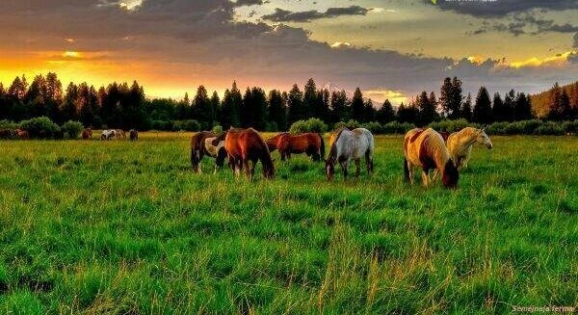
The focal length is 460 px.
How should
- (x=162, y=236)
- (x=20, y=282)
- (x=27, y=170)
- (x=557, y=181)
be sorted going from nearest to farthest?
(x=20, y=282)
(x=162, y=236)
(x=557, y=181)
(x=27, y=170)

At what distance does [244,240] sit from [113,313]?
8.64ft

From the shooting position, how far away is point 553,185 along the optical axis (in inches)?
515

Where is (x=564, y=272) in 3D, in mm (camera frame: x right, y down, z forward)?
(3398, 1411, 5711)

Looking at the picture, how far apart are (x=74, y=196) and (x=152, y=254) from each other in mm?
5225

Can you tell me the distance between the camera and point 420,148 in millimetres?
13883

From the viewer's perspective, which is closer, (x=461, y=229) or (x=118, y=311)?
(x=118, y=311)

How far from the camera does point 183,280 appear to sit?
17.1 feet

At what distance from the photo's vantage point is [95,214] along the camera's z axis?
884cm

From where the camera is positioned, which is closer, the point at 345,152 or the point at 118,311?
the point at 118,311

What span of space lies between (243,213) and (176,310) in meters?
4.81

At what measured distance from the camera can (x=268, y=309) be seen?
14.3ft

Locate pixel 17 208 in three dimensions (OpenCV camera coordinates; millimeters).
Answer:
(-5334, 1004, 9125)

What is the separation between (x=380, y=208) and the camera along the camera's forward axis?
9625 millimetres

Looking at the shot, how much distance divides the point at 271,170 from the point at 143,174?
467 cm

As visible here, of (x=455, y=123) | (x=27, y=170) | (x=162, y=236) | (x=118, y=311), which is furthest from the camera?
(x=455, y=123)

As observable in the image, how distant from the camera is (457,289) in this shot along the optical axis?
4992mm

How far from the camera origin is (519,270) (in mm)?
5918

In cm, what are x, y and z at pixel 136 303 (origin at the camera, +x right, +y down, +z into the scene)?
(-148, 142, 450)

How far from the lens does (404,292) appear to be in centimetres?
487

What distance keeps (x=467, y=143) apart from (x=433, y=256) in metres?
12.9

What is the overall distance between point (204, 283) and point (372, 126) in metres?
74.6
